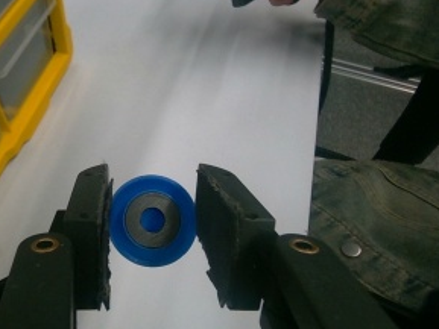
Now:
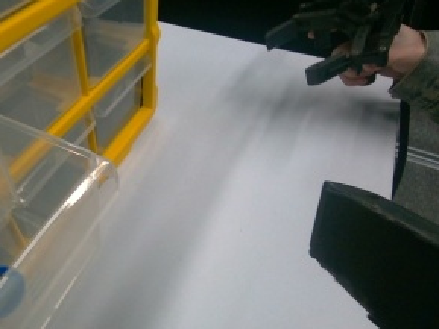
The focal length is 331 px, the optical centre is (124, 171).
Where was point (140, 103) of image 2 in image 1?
[53, 49]
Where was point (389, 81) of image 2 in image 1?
out of view
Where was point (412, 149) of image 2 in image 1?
[336, 61]
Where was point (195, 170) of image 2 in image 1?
[122, 121]
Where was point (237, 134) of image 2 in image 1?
[165, 73]
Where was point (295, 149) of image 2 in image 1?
[225, 84]
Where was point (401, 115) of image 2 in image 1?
[327, 35]
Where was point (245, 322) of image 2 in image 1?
[183, 277]
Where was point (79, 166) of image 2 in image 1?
out of view
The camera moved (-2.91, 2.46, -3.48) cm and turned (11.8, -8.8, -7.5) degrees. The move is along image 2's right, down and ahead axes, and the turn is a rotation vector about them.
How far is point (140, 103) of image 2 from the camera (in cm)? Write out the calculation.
Match in image 1: (53, 49)
Lens distortion: small
Corrected for the turn = (53, 49) rotated by (-11.8, 8.8, 7.5) degrees = (118, 119)
Shift in x = 118 - 140 = -22 px
Pixels from centre = 118 - 124 = -6 px
Depth = (focal length × move right - pixels from centre × move ahead) / shift = (331 × (-2.91) - (-6) × (-3.48)) / (-22) = (-963.21 - 20.88) / (-22) = -984.09 / (-22) = 44.7 cm
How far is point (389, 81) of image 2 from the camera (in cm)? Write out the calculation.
Match in image 1: out of view, so can't triangulate
Estimated depth ≈ 50.3 cm
